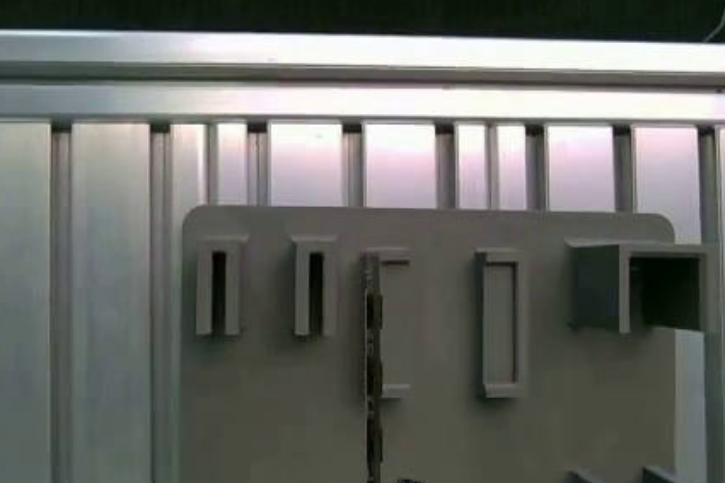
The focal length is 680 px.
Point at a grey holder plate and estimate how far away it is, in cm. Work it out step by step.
Pixel: (531, 420)
Opposite edges: (181, 393), (672, 402)
Size in the image = sqrt((672 - 181)^2 + (402 - 393)^2) = 491 px
True size ≈ 20.4 cm
Depth = focal length * true size / size in the image = 680 * 20.4 / 491 = 28.3 cm
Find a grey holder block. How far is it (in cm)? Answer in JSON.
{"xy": [671, 285], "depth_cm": 26.5}
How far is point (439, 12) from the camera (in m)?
1.132
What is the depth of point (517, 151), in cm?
28.9
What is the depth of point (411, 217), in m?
0.276
